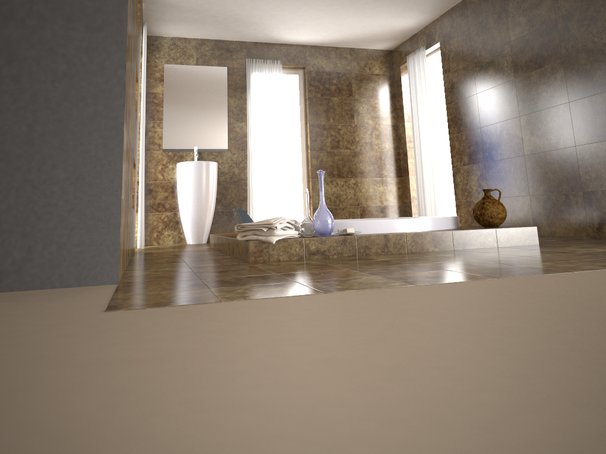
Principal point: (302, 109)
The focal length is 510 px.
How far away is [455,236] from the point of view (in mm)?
3321

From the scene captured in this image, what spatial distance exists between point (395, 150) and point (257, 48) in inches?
89.8

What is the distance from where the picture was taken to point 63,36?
230 cm

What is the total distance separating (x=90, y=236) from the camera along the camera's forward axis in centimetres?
216

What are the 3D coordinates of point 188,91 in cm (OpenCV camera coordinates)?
(-140, -21, 625)

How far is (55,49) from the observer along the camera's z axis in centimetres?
228

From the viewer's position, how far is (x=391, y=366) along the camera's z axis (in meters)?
0.84

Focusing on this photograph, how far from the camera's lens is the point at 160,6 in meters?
5.45

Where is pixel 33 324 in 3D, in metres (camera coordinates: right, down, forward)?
(-0.70, 0.56, 1.33)

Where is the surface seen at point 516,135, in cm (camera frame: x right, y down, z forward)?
(197, 24, 470)

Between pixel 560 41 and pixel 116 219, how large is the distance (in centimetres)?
371

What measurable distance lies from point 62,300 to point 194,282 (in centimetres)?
51

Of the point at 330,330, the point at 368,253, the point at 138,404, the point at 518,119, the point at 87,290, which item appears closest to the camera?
the point at 138,404

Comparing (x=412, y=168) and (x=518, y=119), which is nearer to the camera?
(x=518, y=119)

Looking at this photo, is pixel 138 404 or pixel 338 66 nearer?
pixel 138 404

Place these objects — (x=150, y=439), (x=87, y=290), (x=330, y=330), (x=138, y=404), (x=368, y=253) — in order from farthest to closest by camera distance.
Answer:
(x=368, y=253) → (x=87, y=290) → (x=330, y=330) → (x=138, y=404) → (x=150, y=439)

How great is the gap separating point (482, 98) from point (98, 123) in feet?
13.2

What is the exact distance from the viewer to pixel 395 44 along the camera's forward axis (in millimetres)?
6940

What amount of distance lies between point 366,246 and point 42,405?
8.42 ft

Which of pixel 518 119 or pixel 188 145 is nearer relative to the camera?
pixel 518 119

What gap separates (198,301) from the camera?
5.25 feet

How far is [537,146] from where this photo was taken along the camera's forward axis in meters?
4.45

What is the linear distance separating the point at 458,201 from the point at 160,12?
385 centimetres
